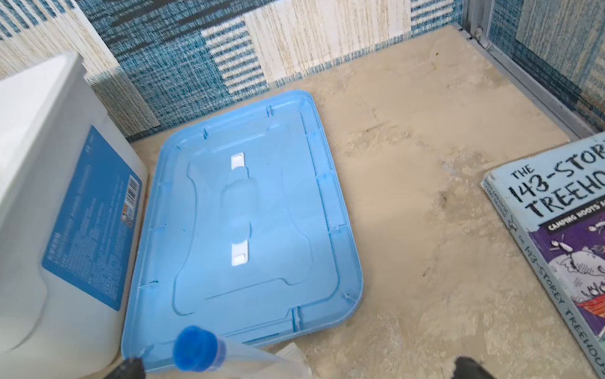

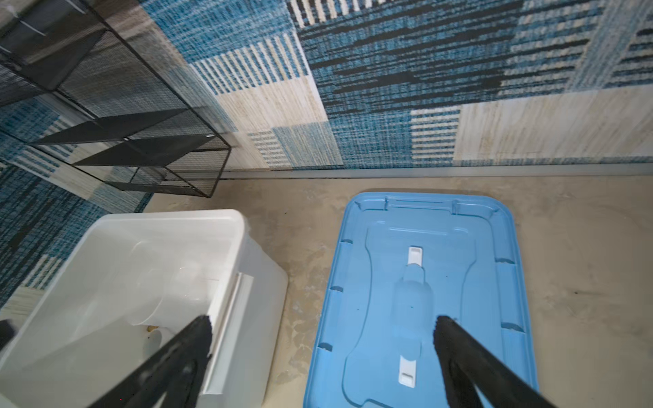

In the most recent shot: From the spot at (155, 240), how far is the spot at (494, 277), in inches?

About 21.5 inches.

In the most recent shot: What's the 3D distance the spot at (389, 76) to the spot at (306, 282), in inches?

About 12.8 inches.

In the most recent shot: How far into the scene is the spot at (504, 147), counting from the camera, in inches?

About 14.6 inches.

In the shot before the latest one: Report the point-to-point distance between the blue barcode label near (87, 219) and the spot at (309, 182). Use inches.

About 9.4 inches.

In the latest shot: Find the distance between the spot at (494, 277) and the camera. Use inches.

About 11.8 inches.

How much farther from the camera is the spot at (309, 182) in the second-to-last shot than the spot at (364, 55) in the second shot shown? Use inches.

2.5 inches.

